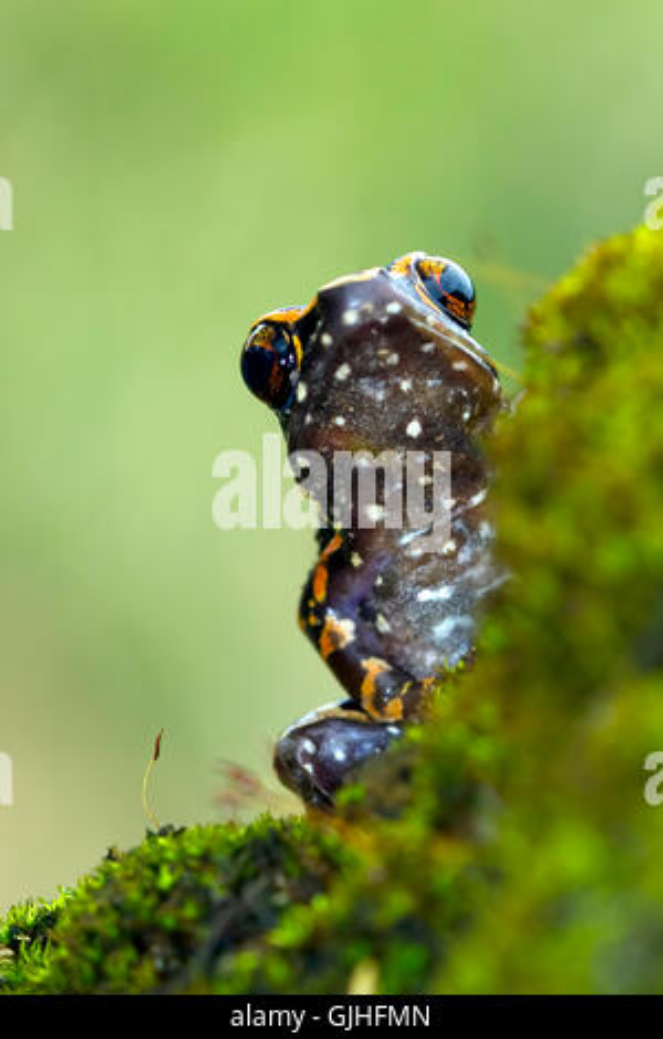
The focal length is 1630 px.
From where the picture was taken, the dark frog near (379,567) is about 11 cm away.
